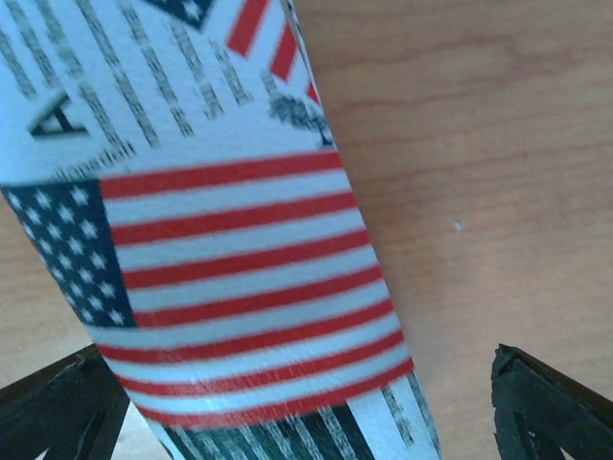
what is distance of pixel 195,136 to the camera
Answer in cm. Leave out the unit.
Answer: 6.5
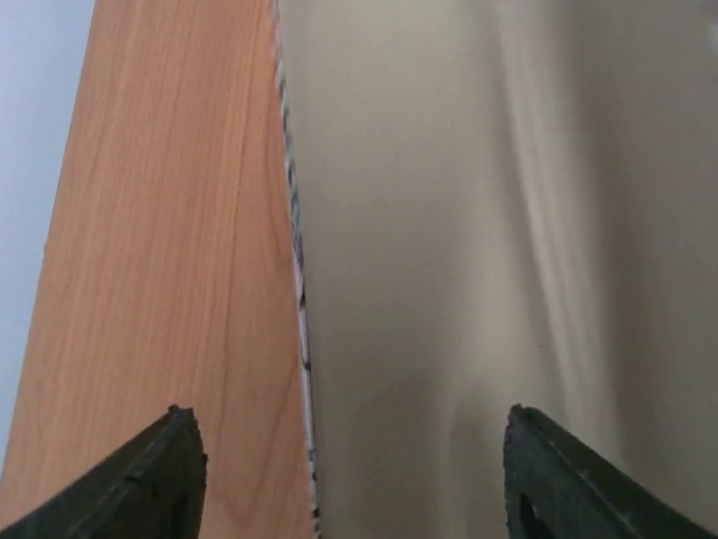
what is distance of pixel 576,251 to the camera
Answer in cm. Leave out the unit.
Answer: 12.6
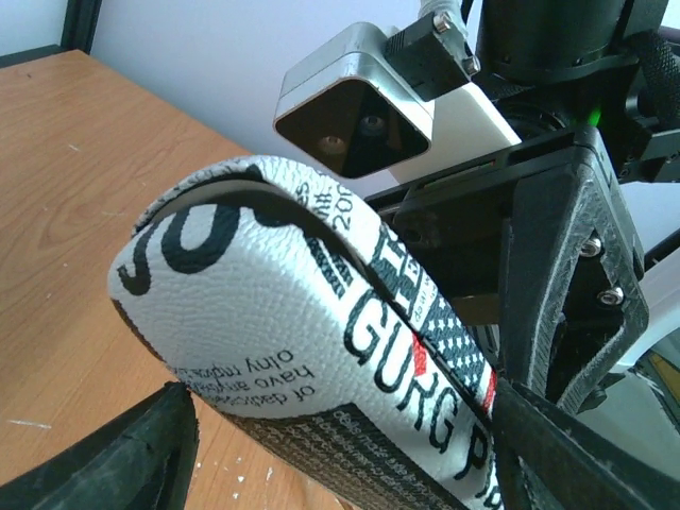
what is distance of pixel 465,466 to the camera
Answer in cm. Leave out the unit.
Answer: 8.3
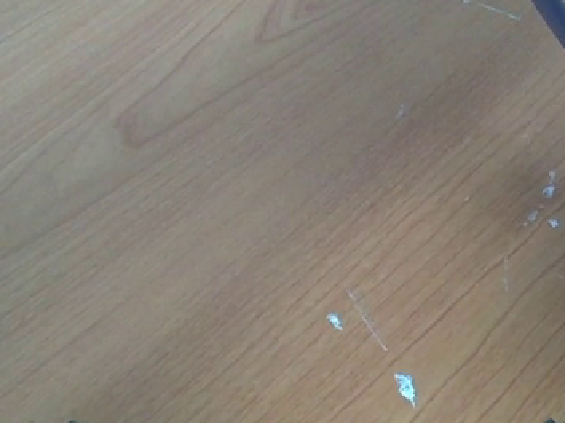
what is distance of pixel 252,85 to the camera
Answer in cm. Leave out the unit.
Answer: 32.4
